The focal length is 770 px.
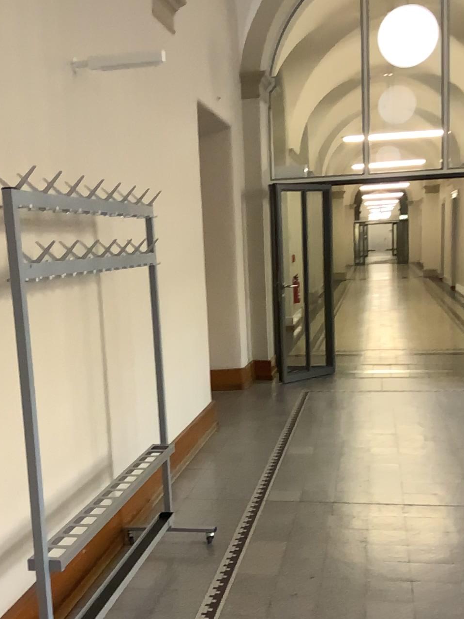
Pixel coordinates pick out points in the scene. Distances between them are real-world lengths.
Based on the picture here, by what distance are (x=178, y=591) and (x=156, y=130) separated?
2834mm

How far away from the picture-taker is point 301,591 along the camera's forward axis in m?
3.36

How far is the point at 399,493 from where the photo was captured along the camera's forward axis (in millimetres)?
4511

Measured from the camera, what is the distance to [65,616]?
10.3ft

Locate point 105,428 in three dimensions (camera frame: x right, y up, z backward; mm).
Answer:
(-650, -610, -3933)

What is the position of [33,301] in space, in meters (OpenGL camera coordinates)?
(-0.85, 0.04, -3.30)

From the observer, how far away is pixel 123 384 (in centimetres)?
420

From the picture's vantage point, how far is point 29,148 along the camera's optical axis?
3.18m

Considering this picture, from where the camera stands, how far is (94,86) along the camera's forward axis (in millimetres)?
4044

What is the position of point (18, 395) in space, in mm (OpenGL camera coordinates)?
(-678, -273, -2431)

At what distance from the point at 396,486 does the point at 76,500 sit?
204 cm

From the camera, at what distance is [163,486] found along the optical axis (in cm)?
458

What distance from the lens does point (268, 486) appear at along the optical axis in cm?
472

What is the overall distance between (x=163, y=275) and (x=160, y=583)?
2.12 meters

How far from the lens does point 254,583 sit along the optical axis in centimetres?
345
